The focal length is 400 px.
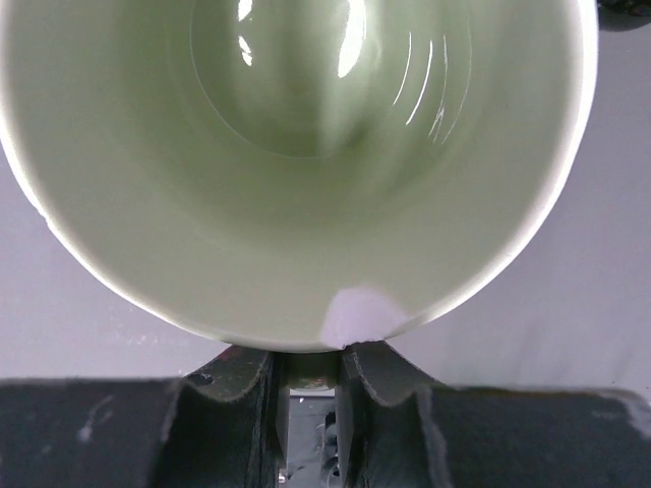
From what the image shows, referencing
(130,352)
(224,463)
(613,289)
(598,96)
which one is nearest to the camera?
(224,463)

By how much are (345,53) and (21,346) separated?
0.242m

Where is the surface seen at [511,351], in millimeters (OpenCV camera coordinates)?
(109, 61, 232)

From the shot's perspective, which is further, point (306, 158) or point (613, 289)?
point (613, 289)

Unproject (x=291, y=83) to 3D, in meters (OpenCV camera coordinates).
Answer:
(-0.011, -0.055, 0.133)

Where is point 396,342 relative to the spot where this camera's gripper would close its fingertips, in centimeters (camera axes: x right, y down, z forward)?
(4.4, 3.4, 7.9)

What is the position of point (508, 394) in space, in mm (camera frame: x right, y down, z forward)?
(16, 13, 34)

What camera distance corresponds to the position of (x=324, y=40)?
127 millimetres

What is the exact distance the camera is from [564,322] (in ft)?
0.726

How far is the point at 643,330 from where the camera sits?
225 millimetres

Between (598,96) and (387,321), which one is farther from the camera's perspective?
(598,96)

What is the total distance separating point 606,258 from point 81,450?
0.235 metres

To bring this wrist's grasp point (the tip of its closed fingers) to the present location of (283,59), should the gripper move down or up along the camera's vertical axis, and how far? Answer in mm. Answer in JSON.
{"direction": "up", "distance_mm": 81}

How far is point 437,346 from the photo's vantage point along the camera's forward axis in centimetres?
23.0

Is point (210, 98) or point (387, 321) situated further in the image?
point (210, 98)

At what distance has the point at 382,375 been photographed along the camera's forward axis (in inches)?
3.01

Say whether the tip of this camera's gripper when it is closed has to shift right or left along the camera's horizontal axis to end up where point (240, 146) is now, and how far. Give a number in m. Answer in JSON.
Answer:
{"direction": "left", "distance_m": 0.025}

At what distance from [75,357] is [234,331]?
0.664 ft

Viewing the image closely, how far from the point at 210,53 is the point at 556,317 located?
21.5 cm

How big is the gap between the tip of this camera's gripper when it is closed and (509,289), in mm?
118

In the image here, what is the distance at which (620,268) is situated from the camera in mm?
203

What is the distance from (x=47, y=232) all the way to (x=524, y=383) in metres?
0.280

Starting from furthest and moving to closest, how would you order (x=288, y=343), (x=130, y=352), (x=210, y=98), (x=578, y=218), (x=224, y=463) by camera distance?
(x=130, y=352)
(x=578, y=218)
(x=210, y=98)
(x=288, y=343)
(x=224, y=463)

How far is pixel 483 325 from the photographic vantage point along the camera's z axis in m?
0.222

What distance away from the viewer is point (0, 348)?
0.230 meters

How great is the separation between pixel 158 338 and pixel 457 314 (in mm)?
169

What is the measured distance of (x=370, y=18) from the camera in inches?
4.88
